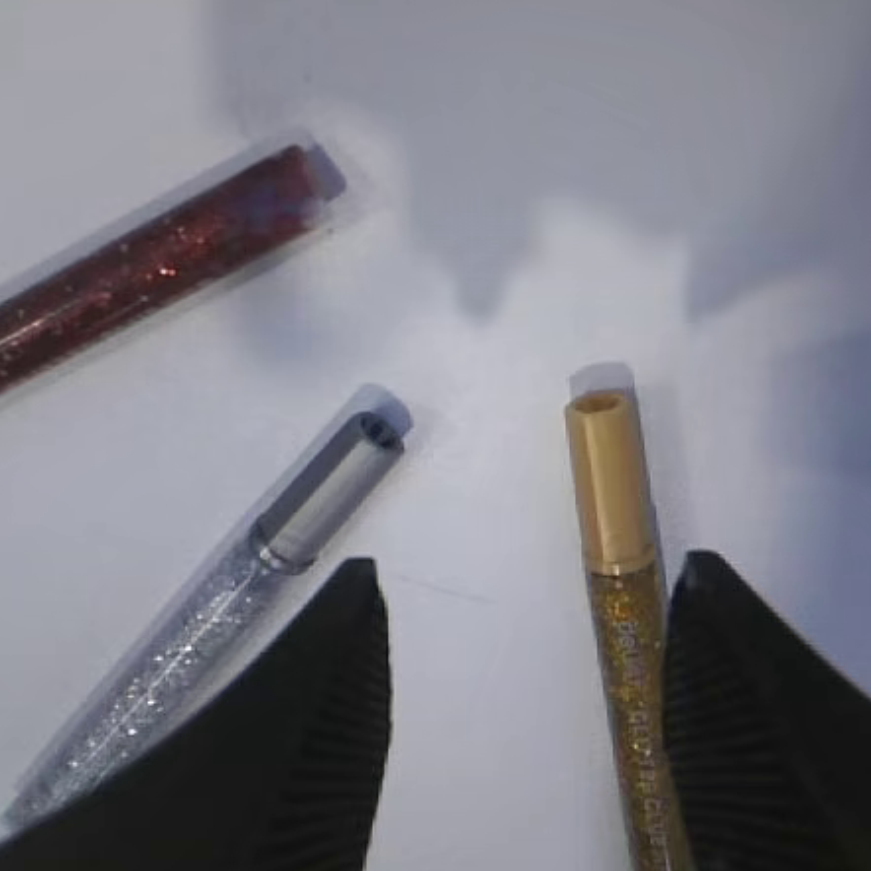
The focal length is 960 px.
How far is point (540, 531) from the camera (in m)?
0.19
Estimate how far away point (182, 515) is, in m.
0.20
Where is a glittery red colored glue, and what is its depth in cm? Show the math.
Location: (259, 209)
Endpoints: (82, 259), (119, 328)
Size in the image = sqrt((119 - 82)^2 + (328 - 259)^2) = 78 px
Physical size ≈ 1.3 cm
Distance from the camera = focal length * physical size / size in the image = 960 * 1.3 / 78 = 16.0 cm
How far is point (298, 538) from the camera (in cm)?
18.2
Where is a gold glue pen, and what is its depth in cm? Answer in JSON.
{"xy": [609, 466], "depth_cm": 17.6}
